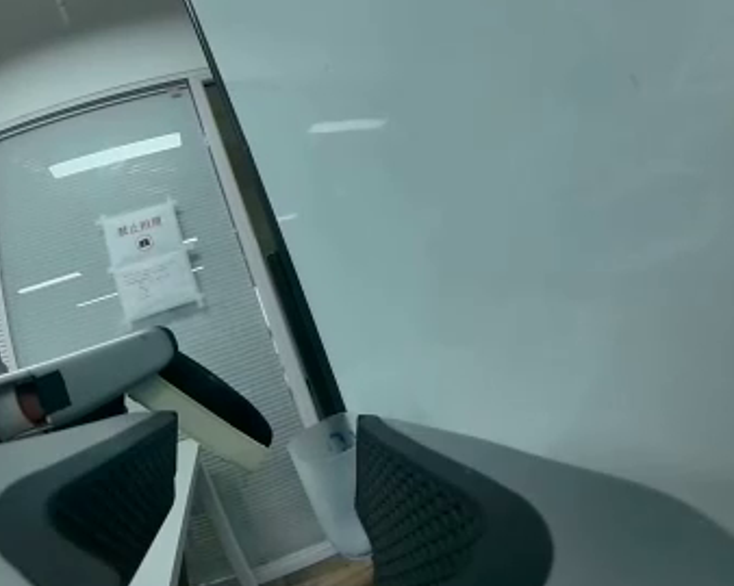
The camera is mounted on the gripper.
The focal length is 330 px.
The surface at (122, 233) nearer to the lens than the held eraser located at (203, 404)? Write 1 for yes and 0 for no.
0

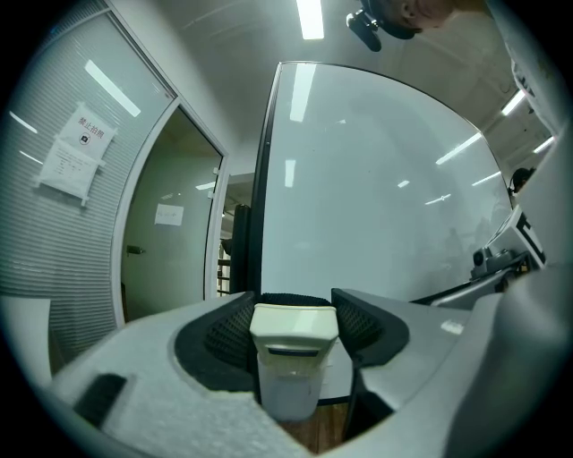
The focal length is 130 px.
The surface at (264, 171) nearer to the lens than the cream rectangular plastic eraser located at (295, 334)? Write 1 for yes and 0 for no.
0

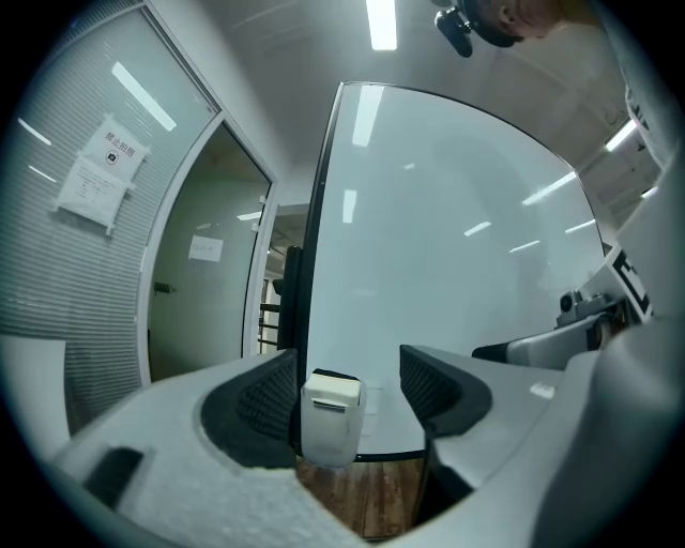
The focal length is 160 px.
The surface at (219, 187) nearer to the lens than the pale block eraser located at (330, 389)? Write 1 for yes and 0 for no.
0

